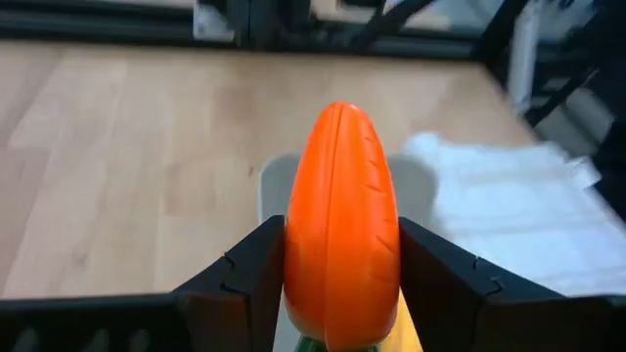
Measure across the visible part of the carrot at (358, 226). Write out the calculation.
Real size ≈ 3.2 cm
Edges: (287, 226), (397, 226)
Size in the image = 397 - 287 = 110 px
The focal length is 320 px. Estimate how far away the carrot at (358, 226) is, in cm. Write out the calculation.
Depth = focal length · real size / size in the image = 320 · 3.2 / 110 = 9.3 cm
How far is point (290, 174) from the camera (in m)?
0.24
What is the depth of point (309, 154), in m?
0.10
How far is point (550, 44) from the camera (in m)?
0.56
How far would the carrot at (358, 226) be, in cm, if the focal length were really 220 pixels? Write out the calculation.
Depth = focal length · real size / size in the image = 220 · 3.2 / 110 = 6.4 cm
